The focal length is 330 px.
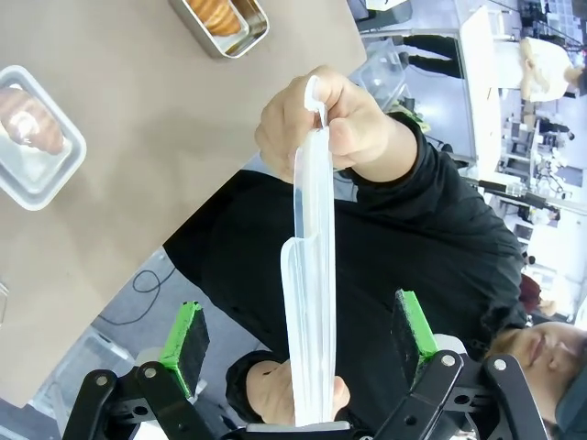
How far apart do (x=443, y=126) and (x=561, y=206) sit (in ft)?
7.384

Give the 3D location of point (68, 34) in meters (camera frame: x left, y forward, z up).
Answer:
(0.345, 0.365, 0.298)

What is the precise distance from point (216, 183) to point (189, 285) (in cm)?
114.4

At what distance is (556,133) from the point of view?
3495 millimetres

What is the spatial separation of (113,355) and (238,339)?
81.0 cm

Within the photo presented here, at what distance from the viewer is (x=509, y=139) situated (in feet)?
12.500

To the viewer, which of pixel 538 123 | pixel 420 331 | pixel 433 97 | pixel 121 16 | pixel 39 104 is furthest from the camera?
pixel 538 123

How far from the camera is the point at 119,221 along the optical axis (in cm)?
51.7

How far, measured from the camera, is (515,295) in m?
0.432

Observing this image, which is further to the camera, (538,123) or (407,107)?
(538,123)

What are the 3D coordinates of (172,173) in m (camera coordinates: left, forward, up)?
(0.215, 0.565, 0.098)

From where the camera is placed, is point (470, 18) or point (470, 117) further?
point (470, 117)

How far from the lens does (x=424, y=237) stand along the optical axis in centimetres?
49.5

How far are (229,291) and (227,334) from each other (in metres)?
1.384

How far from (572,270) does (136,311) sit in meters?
4.912

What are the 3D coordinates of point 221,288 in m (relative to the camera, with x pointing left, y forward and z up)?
(0.144, 0.653, -0.120)

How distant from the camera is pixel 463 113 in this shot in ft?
9.413

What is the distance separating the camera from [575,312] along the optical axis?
10.848 feet

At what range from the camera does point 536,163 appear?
148.53 inches

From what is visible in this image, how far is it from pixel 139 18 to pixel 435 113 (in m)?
2.721

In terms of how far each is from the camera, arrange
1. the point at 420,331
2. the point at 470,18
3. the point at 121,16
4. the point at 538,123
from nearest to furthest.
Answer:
the point at 420,331
the point at 121,16
the point at 470,18
the point at 538,123

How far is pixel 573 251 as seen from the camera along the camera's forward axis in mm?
3328

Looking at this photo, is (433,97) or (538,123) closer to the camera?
(433,97)
